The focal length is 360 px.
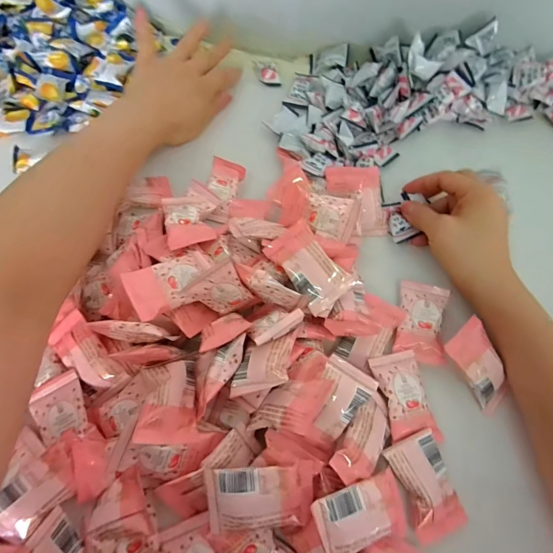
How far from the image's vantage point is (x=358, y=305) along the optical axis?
0.287m

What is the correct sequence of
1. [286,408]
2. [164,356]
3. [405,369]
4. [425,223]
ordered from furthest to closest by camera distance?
1. [425,223]
2. [405,369]
3. [164,356]
4. [286,408]

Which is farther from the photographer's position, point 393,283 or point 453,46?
point 453,46

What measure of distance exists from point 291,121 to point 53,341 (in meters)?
0.316

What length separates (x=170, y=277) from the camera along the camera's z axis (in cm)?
27.4

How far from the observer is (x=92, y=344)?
269 millimetres

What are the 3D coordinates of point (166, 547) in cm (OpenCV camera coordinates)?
(-7.4, 18.1, 23.9)

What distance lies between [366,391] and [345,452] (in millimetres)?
42

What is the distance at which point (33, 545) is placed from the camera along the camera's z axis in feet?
0.772

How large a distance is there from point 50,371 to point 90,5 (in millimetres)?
455

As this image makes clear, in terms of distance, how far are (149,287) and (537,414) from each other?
0.308 metres

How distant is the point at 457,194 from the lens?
1.016 feet

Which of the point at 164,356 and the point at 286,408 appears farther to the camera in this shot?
the point at 164,356

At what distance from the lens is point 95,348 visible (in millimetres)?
269

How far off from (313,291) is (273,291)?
1.35 inches

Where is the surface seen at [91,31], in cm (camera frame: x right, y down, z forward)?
(-22.5, -29.8, 43.6)

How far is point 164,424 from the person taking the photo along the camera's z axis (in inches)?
9.24

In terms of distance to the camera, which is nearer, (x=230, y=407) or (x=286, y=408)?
(x=286, y=408)

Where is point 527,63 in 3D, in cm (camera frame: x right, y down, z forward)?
(27.2, -23.1, 38.8)

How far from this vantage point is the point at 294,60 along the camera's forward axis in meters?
0.460

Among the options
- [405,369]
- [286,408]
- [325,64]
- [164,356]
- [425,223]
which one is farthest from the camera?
[325,64]

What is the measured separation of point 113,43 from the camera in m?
0.426

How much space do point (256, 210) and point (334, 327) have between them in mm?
144
